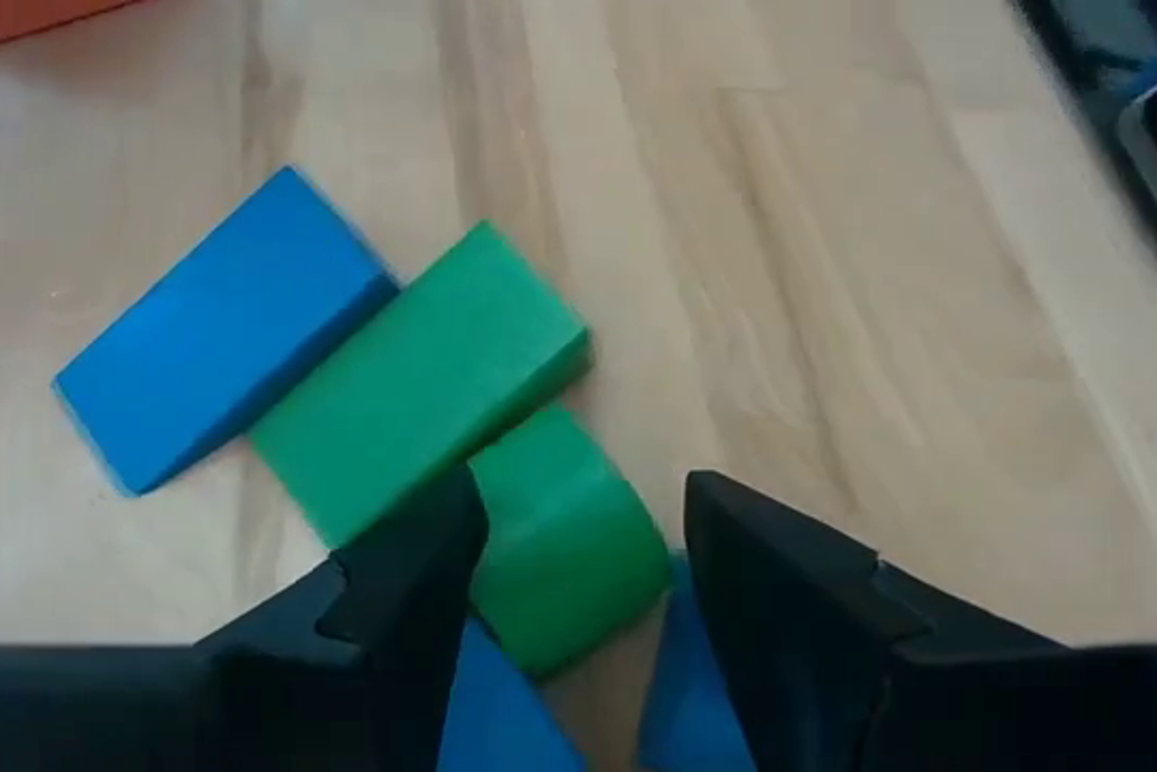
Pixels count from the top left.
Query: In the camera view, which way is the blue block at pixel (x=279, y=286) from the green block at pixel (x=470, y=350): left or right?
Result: left
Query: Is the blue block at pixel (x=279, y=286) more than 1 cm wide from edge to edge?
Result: yes
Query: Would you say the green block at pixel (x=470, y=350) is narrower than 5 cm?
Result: yes
